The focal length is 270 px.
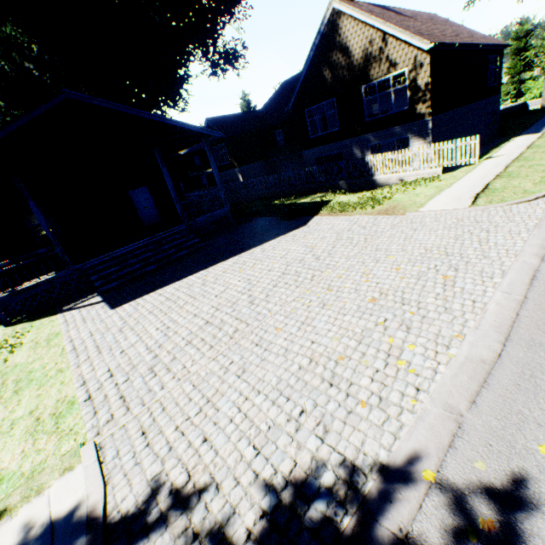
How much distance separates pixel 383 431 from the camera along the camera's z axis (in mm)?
2982

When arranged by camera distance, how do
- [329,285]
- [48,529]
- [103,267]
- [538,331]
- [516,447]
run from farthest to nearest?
[103,267], [329,285], [538,331], [48,529], [516,447]

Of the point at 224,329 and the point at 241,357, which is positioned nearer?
the point at 241,357

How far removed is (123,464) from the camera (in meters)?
3.43

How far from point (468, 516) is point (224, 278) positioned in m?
7.15

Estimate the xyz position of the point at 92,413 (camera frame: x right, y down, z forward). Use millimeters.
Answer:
(-2966, 2321, 4488)

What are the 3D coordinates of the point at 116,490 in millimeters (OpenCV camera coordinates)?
(-1796, 2511, 3133)

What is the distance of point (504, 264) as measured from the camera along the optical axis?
5.19 m

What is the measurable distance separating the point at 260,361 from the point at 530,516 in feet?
10.8

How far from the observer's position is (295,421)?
3.34 meters

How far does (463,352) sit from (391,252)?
366 centimetres

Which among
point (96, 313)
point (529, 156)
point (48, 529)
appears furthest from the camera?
point (529, 156)

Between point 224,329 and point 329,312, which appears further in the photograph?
point 224,329

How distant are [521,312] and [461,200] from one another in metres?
6.16

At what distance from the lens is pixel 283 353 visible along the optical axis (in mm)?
4512

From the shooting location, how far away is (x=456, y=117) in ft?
59.7

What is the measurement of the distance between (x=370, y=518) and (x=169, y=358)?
416cm

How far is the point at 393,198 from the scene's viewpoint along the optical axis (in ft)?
37.9

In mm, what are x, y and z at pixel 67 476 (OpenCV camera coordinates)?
(-2583, 2573, 3438)

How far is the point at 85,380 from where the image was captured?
5398mm

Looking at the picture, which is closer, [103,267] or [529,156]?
[103,267]

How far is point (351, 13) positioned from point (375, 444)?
21747mm

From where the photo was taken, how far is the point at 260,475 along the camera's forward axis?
2887 mm
